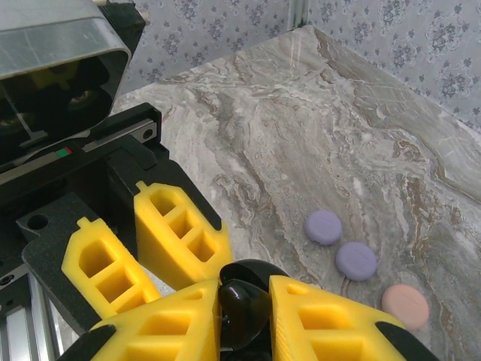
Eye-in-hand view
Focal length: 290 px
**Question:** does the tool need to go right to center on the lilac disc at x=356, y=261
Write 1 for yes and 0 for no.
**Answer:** 1

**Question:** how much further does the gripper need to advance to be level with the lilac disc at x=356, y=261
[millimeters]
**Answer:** 219 mm

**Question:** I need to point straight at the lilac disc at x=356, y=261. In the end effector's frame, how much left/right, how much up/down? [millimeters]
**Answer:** right by 144 mm, down by 176 mm

